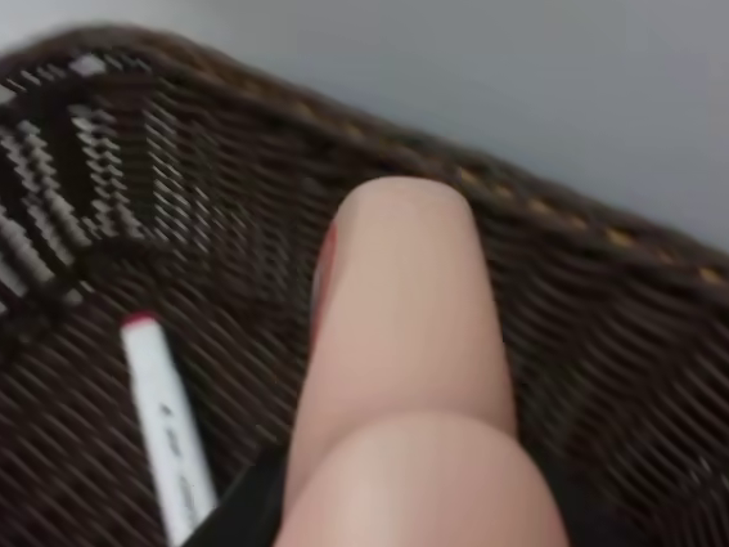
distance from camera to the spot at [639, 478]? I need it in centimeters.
23.1

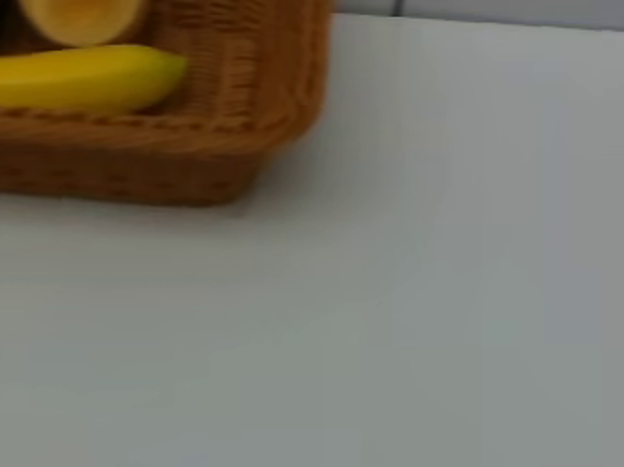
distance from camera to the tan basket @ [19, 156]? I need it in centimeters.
51.8

